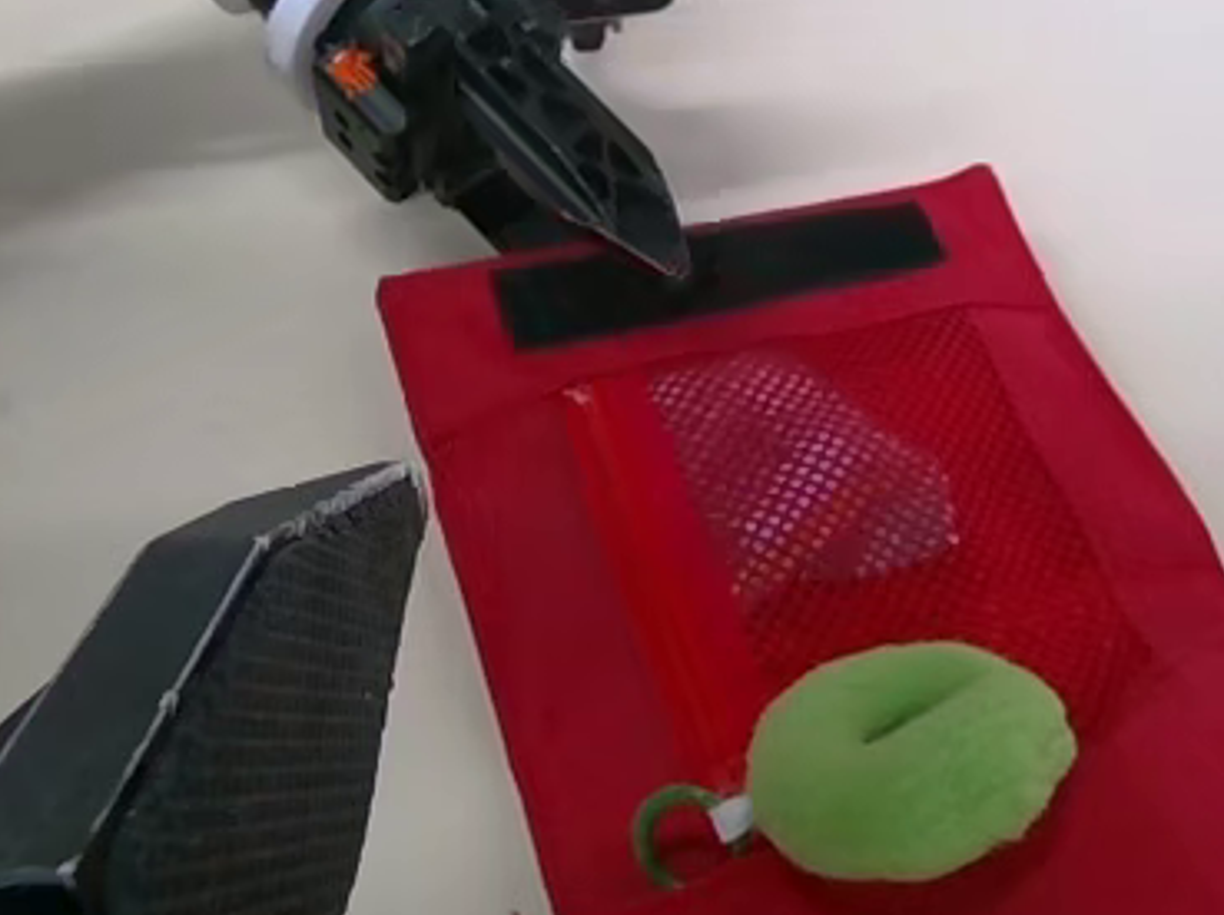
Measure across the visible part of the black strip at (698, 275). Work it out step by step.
True span ≈ 12.8 cm
Endpoints: (503, 313), (933, 231)
Span in pixels = √((933 − 503)² + (313 − 231)²) = 438 px
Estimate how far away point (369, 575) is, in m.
0.091
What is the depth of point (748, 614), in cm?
29.5
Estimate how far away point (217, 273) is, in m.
0.350
